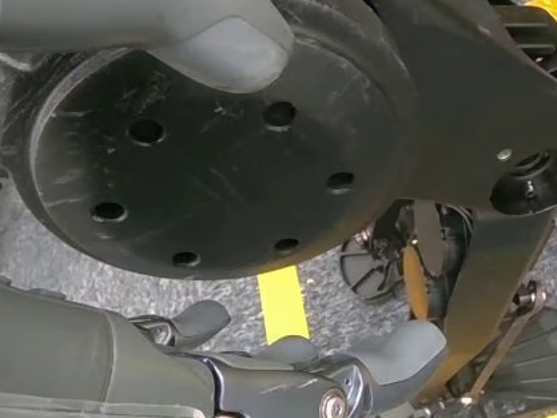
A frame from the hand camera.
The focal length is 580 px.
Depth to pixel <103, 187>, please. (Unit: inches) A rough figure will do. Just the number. 6
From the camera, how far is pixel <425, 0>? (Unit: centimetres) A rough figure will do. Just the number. 18
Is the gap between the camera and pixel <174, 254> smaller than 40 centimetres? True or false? True
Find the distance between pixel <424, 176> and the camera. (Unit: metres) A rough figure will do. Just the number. 0.25
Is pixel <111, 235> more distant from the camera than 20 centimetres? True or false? False
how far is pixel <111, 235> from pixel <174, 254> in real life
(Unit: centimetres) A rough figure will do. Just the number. 2
